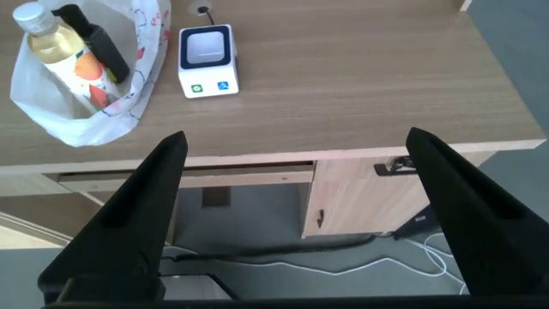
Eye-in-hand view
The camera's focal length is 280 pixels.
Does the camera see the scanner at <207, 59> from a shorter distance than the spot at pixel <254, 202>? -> yes
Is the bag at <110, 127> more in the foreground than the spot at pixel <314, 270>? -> yes
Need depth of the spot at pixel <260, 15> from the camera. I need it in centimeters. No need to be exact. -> ~61 centimeters
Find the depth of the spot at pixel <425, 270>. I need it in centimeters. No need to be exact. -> ~101 centimeters
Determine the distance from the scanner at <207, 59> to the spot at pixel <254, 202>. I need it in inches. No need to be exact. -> ~30 inches
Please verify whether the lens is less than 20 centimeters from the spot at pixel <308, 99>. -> no
